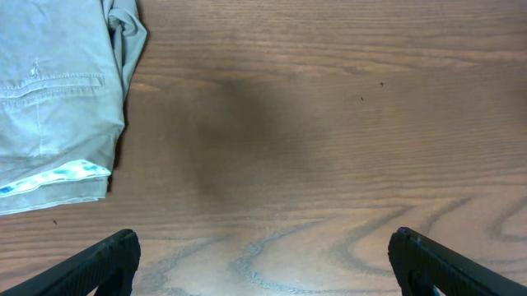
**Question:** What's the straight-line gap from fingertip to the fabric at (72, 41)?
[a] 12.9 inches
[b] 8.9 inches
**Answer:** [a]

